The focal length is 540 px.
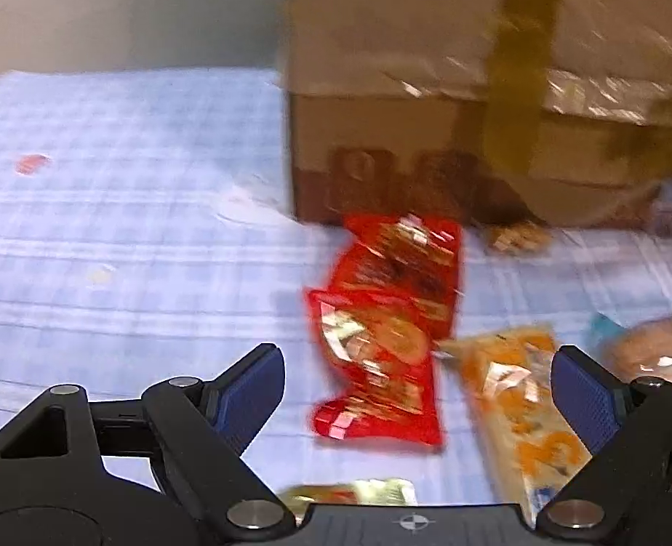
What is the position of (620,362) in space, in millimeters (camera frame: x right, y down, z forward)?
(116, 40, 198)

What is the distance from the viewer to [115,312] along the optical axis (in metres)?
0.266

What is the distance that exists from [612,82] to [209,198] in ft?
0.809

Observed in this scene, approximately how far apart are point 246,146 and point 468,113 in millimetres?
180

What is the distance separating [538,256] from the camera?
0.959 ft

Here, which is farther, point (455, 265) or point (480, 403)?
point (455, 265)

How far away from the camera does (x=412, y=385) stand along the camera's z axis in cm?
22.6

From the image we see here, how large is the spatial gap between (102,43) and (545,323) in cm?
111.4

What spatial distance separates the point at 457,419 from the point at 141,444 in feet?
0.531

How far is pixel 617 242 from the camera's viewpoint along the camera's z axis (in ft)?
0.984

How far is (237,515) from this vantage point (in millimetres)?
63

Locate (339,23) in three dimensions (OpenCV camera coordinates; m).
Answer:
(-0.001, -0.114, 0.228)

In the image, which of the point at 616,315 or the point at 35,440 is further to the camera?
the point at 616,315

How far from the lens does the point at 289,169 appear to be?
0.957 feet

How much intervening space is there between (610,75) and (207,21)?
3.943 ft

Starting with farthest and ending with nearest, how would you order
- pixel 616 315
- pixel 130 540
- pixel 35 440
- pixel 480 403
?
pixel 616 315, pixel 480 403, pixel 35 440, pixel 130 540

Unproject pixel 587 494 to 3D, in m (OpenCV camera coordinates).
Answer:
(0.032, 0.030, 0.061)

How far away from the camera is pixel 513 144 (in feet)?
0.828

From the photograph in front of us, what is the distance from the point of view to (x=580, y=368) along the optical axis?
0.360 feet

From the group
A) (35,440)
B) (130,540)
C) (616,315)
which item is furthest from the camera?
(616,315)

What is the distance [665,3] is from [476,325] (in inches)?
7.43

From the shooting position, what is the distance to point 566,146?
0.251 metres

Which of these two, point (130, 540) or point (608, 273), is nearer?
point (130, 540)
